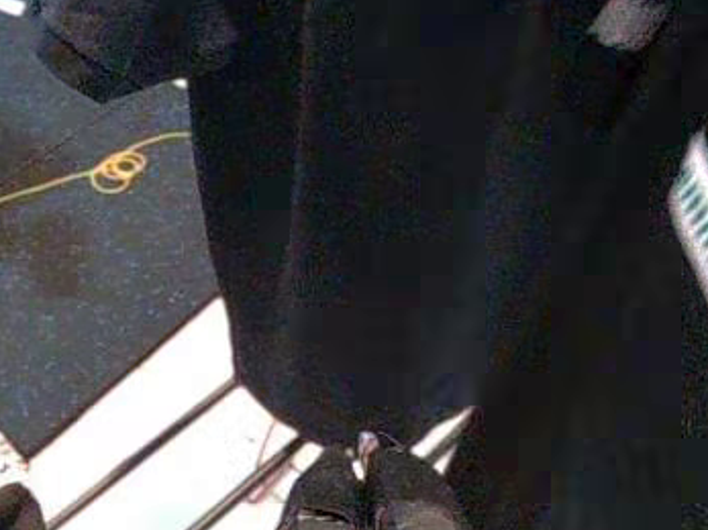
Question: I'd like the distance from the camera to pixel 298,504.
Answer: Approximately 8.6 cm

Question: Please tell me the depth of pixel 211,402 as seen from the camera.
Answer: Approximately 94.5 cm

Question: How far away from the viewer does pixel 119,153 sit?
Answer: Approximately 124.6 cm

Question: How far away from the viewer does pixel 103,11 sit?
Answer: Approximately 44.3 cm

Question: Pixel 125,186 is how far from the camera?
Answer: Approximately 119.6 cm

Question: How long would a straight line from pixel 125,186 to pixel 135,35 be?
Answer: Approximately 77.4 cm

Question: Depth of pixel 135,35 from the viewer?
Answer: Approximately 45.2 cm

Question: How far into the scene is pixel 221,239, counting from the camera?
Answer: Approximately 66.0 cm

